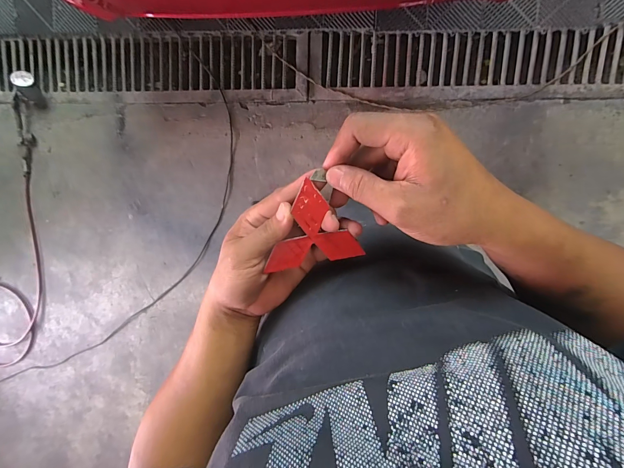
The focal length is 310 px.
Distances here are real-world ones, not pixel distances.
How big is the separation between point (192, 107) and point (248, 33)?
1.320 ft

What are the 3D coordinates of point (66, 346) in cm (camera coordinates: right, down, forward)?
(-132.3, 60.6, 167.6)

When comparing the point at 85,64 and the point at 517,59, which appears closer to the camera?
the point at 517,59

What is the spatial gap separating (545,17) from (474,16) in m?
0.27

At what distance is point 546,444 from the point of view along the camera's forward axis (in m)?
0.16

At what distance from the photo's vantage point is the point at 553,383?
17.9 cm

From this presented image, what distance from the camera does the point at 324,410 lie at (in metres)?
0.22

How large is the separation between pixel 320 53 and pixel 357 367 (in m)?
1.38

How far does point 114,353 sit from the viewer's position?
1.62m

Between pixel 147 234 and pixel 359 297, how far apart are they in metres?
1.44

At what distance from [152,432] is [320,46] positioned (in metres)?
1.42

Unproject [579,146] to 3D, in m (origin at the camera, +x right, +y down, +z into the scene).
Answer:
(1.061, -0.346, 1.233)

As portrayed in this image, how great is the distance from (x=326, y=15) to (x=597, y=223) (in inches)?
56.17

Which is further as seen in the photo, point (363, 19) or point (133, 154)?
point (133, 154)

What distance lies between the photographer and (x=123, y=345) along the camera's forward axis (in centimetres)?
160.3

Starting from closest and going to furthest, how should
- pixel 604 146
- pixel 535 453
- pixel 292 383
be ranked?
pixel 535 453, pixel 292 383, pixel 604 146

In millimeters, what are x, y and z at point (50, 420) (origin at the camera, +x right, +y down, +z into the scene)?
(-1477, 1052, 1762)

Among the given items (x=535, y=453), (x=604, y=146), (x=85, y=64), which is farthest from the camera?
(x=85, y=64)

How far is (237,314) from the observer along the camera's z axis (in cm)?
30.8

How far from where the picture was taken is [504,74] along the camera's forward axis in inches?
50.53

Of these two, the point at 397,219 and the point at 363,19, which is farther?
the point at 363,19

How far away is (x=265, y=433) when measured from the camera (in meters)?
0.21

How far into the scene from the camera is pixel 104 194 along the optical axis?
147.1 centimetres
